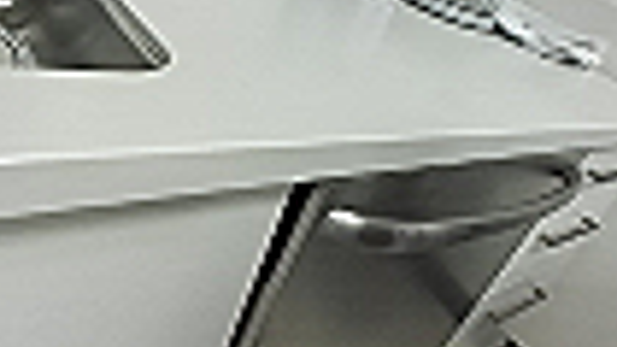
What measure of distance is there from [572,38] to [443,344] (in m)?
0.795

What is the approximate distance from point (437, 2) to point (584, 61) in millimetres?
426

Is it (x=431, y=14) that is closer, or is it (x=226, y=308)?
(x=226, y=308)

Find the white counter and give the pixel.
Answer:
(290, 79)

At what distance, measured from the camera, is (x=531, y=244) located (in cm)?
105.4

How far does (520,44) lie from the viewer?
3.824ft

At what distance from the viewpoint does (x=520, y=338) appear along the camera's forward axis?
1.525m

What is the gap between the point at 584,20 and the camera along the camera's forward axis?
1312 millimetres

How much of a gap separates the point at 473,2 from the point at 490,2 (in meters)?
0.050

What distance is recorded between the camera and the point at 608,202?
1.265m

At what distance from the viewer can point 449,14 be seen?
1075 mm

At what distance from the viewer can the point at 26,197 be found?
30.3 centimetres

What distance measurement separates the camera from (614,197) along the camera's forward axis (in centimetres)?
126.8

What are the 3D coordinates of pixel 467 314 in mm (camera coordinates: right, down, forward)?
(319, 282, 1066)

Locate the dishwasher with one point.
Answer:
(361, 314)

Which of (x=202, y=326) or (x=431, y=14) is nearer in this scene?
(x=202, y=326)

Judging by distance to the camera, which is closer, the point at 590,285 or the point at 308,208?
the point at 308,208

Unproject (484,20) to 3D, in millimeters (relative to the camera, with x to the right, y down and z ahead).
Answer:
(379, -329, 1111)

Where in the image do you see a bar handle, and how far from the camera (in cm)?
[379,232], 50.9 cm

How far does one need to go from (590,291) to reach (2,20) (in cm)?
140.4
